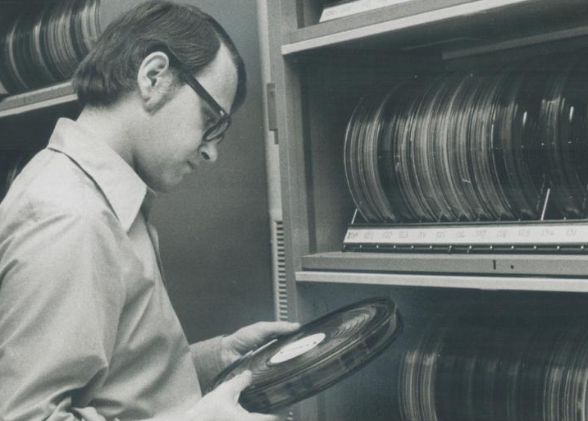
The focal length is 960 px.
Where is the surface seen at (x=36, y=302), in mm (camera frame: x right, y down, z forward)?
(-340, 122, 1245)

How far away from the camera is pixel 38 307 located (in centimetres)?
124

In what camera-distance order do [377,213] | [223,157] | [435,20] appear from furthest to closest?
1. [223,157]
2. [377,213]
3. [435,20]

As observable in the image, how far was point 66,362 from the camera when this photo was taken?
4.07 feet

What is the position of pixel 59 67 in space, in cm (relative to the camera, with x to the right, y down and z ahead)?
(-62, -38, 247)

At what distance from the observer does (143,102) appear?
1.53m

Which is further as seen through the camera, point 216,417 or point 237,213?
point 237,213

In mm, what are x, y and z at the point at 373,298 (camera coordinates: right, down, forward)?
(127, 143, 1610)

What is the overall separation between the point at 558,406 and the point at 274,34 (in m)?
0.79

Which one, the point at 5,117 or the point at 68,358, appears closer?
the point at 68,358

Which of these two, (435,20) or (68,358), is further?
(435,20)

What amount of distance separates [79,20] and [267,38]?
0.48 metres

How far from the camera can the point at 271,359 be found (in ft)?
5.00

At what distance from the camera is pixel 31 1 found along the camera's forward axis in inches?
107

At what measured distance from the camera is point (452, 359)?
1.71m

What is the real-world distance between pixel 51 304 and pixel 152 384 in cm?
25

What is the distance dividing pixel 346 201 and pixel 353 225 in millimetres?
67

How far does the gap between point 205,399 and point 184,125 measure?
1.44 feet

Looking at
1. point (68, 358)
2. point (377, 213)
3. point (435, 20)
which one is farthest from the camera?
point (377, 213)

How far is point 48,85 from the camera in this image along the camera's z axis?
2.57 metres

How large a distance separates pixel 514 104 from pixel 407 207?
28cm

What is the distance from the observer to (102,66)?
1540 mm

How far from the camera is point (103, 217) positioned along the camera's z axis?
4.40 feet
